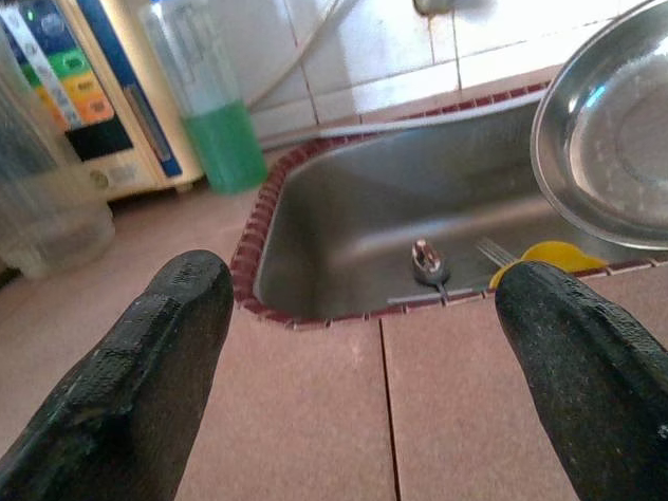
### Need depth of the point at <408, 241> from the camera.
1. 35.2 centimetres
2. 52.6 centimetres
2

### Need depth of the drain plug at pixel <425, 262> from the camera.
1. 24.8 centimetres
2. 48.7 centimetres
2

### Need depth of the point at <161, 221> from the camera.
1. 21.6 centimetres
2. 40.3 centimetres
2

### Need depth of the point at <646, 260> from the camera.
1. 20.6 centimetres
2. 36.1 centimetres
1

